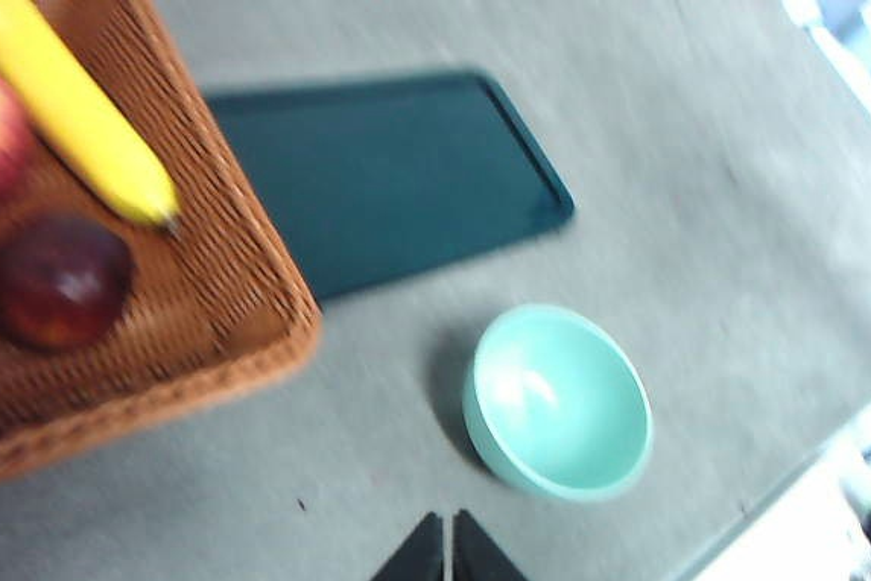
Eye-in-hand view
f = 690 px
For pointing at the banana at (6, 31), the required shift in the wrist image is up.
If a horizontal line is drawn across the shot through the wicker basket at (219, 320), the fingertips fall below it.
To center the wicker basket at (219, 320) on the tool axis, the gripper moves 12.5 centimeters left and 3.7 centimeters down.
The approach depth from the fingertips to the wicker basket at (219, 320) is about 25.4 centimeters.
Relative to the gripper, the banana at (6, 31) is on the left.
